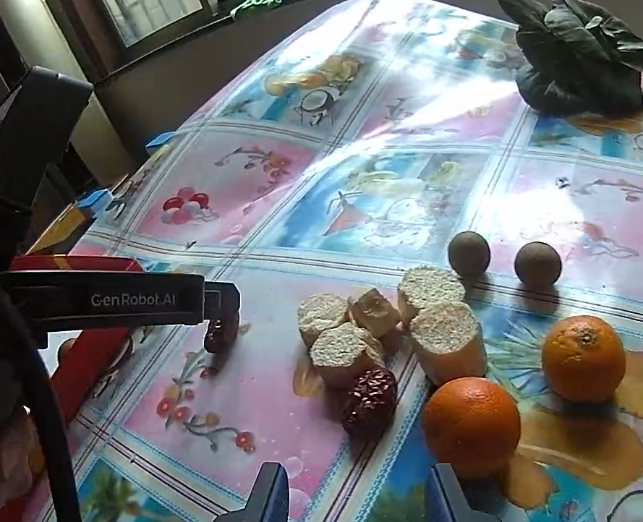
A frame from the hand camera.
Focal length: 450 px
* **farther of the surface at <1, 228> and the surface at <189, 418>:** The surface at <189, 418>
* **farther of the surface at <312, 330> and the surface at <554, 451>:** The surface at <312, 330>
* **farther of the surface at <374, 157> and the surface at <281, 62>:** The surface at <281, 62>
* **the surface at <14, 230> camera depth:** 12.3 cm
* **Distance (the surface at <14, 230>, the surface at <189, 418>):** 12.7 cm
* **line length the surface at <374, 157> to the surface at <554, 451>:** 26.7 cm
